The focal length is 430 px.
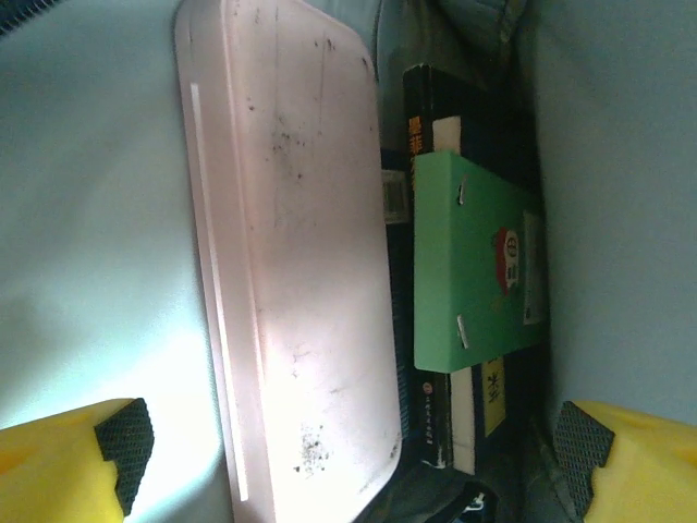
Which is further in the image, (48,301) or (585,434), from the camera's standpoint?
(48,301)

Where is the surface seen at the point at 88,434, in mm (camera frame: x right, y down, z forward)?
(-45, 29, 74)

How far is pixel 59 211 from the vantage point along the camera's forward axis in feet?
0.507

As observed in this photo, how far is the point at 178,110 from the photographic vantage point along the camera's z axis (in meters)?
0.190

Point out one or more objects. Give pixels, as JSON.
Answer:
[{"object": "pink case", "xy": [295, 251]}, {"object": "green notebook", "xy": [474, 263]}, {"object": "dark book", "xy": [419, 120]}]

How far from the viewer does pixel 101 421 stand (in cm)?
7.8

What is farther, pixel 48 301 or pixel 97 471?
pixel 48 301

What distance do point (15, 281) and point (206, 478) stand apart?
11.5cm

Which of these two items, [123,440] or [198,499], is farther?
[198,499]

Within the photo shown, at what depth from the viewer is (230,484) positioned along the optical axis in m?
0.191

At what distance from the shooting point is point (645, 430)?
75mm

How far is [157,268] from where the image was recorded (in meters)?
0.183

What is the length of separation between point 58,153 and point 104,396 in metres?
0.093

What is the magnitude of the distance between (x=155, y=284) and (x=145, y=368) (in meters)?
0.035

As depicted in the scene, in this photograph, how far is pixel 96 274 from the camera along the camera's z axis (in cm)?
16.6

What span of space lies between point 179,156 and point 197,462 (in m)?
0.137

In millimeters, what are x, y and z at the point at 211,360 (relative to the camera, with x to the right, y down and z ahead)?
(-62, 44, 197)

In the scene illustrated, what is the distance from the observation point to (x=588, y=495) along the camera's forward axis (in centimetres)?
8.3
